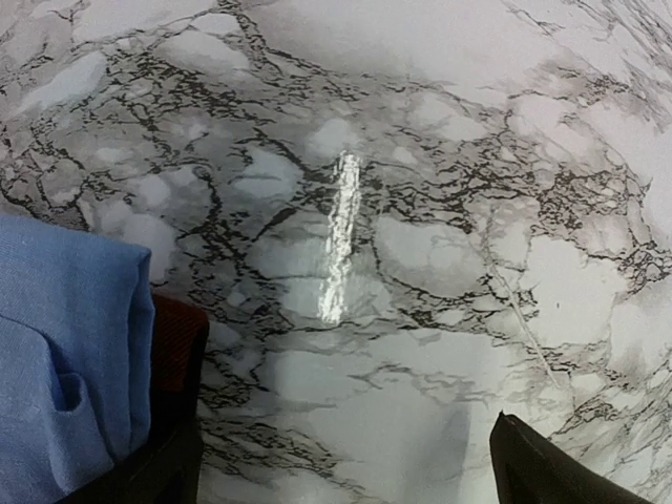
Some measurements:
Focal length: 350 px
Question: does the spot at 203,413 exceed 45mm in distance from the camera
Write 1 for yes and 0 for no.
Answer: 1

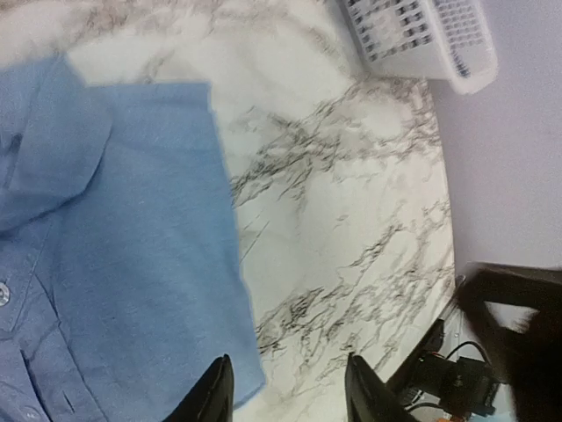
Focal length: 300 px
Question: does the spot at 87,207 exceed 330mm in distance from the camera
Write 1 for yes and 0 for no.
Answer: 0

